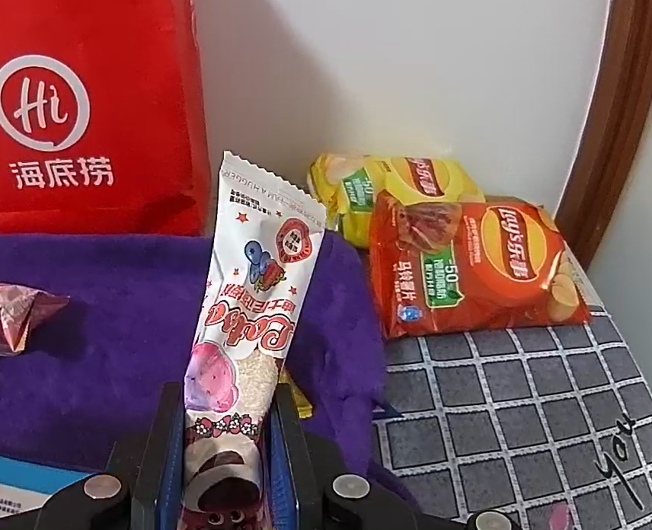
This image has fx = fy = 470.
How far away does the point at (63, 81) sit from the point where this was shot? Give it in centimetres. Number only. 27.4
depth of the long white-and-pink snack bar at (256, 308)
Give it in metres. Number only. 0.116
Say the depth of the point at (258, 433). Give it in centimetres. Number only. 10.0
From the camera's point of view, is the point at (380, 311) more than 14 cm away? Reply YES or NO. YES.
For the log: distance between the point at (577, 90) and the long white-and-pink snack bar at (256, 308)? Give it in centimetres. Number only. 53.3
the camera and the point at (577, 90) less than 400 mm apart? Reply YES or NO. NO.
